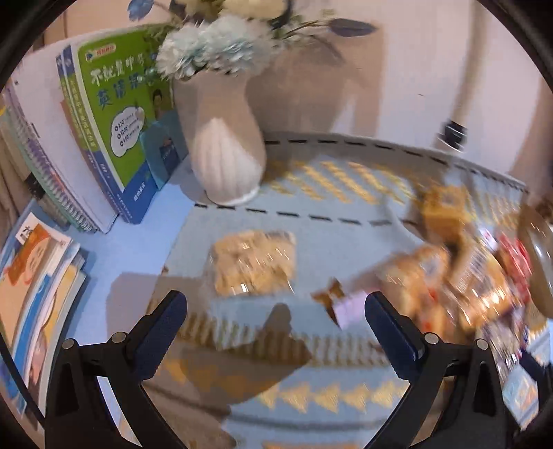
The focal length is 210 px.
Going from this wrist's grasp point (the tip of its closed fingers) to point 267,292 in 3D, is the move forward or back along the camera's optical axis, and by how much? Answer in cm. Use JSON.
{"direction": "forward", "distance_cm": 6.9}

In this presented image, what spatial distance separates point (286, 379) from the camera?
0.485 feet

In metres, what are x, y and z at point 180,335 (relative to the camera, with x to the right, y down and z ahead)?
(-0.089, 0.098, 0.170)

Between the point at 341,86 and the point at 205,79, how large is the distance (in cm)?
19.5

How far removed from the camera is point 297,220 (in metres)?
0.26

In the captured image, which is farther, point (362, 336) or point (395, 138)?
point (395, 138)

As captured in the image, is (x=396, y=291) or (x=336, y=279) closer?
(x=396, y=291)

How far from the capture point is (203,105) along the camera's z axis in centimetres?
17.1

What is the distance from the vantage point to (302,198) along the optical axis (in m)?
0.28

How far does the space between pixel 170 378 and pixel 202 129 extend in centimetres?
24.4

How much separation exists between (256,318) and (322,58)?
0.32 m

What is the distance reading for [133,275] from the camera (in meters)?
0.21

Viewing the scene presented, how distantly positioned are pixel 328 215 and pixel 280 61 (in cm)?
22.2

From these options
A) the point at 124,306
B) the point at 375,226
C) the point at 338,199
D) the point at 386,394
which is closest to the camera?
the point at 386,394

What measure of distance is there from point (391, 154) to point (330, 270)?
171mm

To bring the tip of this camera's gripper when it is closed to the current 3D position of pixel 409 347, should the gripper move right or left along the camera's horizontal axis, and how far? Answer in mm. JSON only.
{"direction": "right", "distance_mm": 52}

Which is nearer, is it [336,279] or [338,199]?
[336,279]

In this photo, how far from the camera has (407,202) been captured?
250 mm

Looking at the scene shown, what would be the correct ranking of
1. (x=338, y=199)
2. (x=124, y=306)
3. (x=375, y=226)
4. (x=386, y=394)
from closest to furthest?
1. (x=386, y=394)
2. (x=124, y=306)
3. (x=375, y=226)
4. (x=338, y=199)

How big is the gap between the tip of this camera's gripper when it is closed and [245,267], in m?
0.06

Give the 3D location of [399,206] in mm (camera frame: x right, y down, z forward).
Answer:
(165, -34, 246)

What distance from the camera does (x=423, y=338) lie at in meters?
0.06

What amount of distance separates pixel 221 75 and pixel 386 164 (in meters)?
0.23

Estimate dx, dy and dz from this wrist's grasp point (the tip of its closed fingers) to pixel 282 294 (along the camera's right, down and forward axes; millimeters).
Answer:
(8, 25, 68)

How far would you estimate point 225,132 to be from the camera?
19.0 centimetres

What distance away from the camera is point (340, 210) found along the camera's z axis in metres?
0.26

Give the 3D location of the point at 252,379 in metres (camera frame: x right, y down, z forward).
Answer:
(-0.019, 0.126, 0.148)
